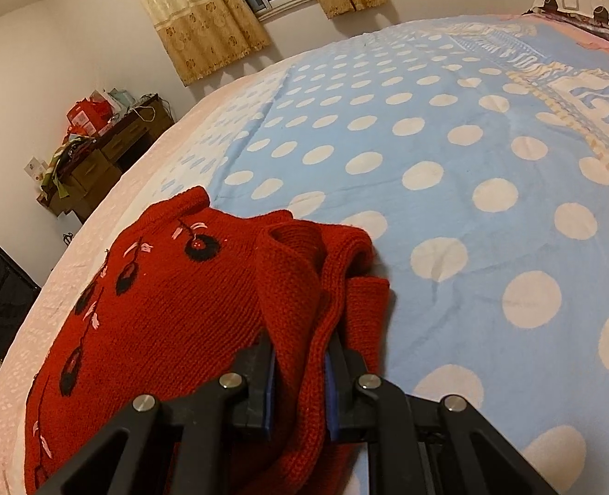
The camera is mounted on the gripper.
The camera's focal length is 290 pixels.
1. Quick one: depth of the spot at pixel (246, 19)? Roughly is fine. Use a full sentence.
The spot at pixel (246, 19) lies at roughly 56 inches from the camera.
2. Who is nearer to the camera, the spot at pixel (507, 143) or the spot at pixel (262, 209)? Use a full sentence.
Comparing the spot at pixel (507, 143) with the spot at pixel (262, 209), the nearer to the camera is the spot at pixel (507, 143).
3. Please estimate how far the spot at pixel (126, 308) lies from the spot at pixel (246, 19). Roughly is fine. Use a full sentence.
The vector from the spot at pixel (126, 308) to the spot at pixel (246, 19) has a length of 81 inches.
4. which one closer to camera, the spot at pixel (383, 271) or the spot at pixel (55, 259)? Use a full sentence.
Looking at the spot at pixel (383, 271) and the spot at pixel (55, 259), what sits nearer the lens is the spot at pixel (383, 271).
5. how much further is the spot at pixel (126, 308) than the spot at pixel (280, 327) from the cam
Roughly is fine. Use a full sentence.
The spot at pixel (126, 308) is farther from the camera than the spot at pixel (280, 327) by 1 inch.
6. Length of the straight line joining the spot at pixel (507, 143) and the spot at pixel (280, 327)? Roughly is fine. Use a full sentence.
The actual distance between the spot at pixel (507, 143) and the spot at pixel (280, 327) is close to 8 inches.
